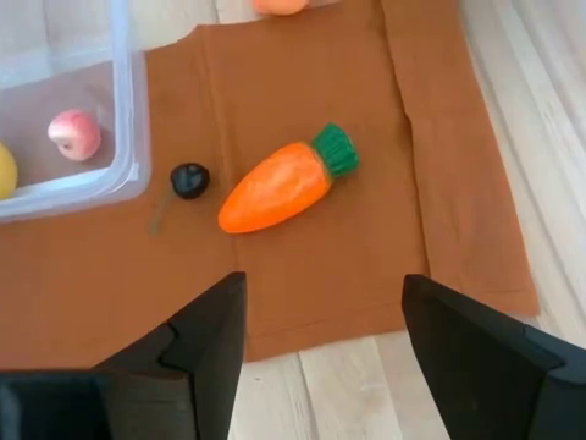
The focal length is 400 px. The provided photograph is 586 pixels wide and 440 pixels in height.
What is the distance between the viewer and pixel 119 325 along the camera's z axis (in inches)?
10.02

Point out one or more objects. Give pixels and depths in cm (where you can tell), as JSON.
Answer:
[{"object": "tupperware", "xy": [132, 116]}, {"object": "carrot", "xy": [278, 190], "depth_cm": 23.0}]

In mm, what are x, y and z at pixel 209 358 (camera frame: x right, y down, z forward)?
(-14, 24, 67)

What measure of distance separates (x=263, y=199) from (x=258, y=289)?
0.058 m

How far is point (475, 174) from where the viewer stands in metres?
0.246

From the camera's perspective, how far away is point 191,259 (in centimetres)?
25.8

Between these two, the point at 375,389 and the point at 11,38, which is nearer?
the point at 375,389

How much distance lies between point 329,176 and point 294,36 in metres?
0.116

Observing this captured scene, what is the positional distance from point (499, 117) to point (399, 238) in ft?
0.338

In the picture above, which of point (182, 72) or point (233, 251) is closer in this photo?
point (233, 251)

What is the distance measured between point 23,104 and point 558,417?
0.366m

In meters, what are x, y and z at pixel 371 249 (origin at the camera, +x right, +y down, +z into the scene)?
(0.049, 0.019, 0.248)

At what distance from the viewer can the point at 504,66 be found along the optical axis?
0.265m

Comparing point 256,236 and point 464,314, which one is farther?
point 256,236

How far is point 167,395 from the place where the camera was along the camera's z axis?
5.0 cm

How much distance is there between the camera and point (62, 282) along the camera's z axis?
266 millimetres

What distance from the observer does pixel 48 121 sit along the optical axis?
0.963 feet

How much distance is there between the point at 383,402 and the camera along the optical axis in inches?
9.16
